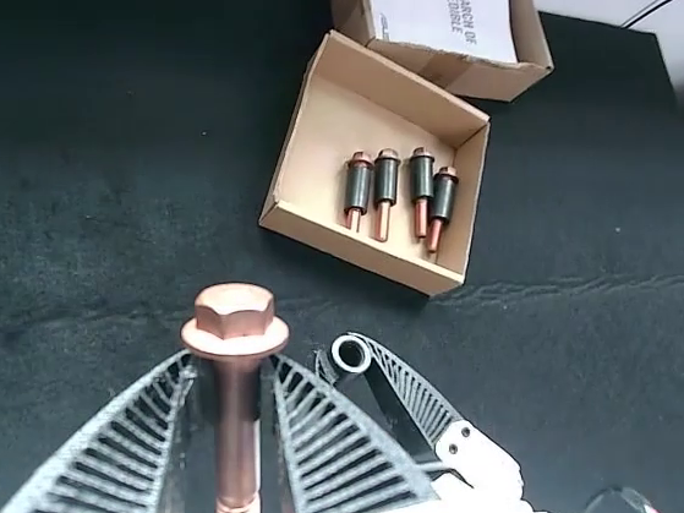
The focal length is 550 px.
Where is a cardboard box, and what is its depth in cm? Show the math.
Location: (361, 103)
Opposite edges: (350, 261), (424, 79)
Size in pixels = √((424 - 350)² + (261 - 79)²) = 196 px
Physical size ≈ 15.8 cm
Distance from the camera = focal length · physical size / size in pixels = 550 · 15.8 / 196 = 44.3 cm
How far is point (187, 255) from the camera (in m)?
0.37
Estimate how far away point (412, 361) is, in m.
0.42
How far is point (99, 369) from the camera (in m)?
0.33
